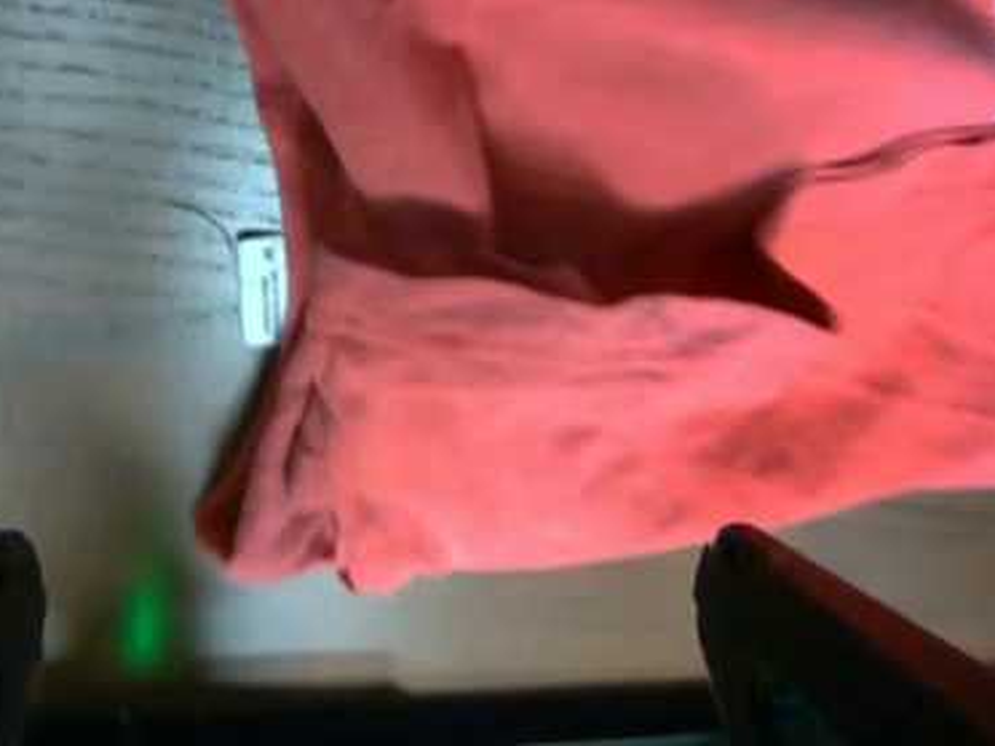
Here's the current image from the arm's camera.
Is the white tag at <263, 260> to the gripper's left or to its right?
Left
